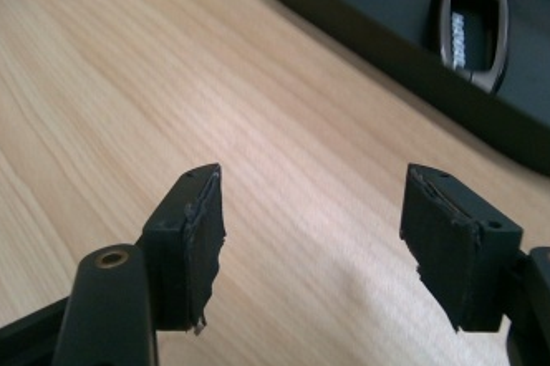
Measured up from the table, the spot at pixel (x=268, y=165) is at 0.0 centimetres.
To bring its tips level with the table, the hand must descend 5.3 centimetres.
